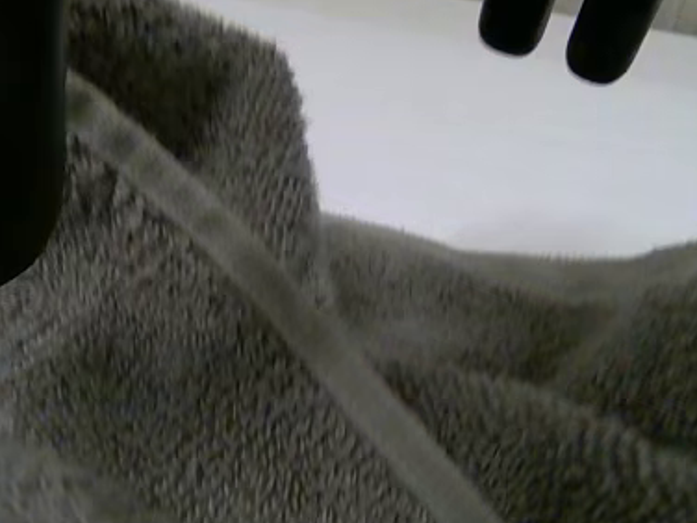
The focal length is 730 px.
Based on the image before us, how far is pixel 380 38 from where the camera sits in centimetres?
58.4

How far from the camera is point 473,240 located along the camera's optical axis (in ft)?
1.042

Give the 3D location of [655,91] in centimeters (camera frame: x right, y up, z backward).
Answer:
(20.2, 11.2, -47.7)

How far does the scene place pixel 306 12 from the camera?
65.9 centimetres

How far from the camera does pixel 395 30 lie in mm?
608

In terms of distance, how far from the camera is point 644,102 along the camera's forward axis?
459 millimetres

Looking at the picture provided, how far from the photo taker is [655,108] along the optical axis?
1.474 feet

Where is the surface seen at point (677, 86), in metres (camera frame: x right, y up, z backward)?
(0.220, 0.117, -0.485)

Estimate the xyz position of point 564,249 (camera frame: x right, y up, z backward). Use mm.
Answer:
(90, 6, -311)

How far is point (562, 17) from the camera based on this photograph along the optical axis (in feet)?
2.109

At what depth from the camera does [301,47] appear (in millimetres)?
562

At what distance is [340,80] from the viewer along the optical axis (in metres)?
0.496
